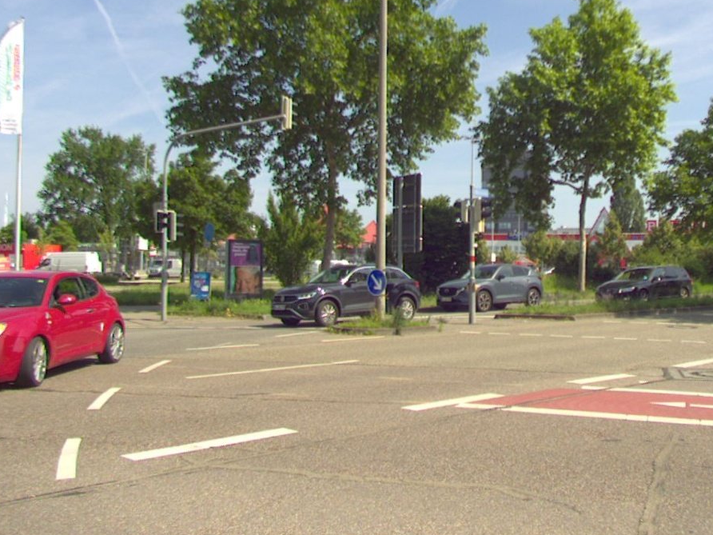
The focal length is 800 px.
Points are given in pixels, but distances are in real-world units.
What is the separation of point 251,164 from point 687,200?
30401 mm

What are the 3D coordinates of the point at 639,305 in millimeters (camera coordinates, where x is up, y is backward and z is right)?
(-1132, -23335, 8558)

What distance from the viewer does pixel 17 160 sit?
36.6 meters

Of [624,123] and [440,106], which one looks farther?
[624,123]

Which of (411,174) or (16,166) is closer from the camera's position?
(411,174)

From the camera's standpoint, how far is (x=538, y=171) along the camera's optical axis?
122ft

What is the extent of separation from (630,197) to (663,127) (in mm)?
5614

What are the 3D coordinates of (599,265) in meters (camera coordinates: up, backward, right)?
(0.12, -51.22, 16.08)

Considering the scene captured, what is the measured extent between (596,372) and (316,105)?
17.4m

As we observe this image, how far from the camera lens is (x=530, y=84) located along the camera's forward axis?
34.6 m

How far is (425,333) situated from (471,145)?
24.4 meters

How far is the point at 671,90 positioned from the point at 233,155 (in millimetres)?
19525

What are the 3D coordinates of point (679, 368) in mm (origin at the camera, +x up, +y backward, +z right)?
(-1521, -11947, 5005)

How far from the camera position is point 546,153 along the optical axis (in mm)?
35707

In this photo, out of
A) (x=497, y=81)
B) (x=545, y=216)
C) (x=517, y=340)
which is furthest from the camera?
(x=545, y=216)

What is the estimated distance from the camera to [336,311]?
20.0 m

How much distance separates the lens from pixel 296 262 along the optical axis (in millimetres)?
37058

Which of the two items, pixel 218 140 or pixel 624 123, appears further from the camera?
pixel 624 123

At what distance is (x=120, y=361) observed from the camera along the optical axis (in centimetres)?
1321

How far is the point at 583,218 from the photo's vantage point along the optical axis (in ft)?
122

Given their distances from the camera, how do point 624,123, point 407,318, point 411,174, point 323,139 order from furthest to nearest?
point 624,123
point 411,174
point 323,139
point 407,318

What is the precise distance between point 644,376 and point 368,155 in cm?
2193

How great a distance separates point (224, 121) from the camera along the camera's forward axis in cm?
2722
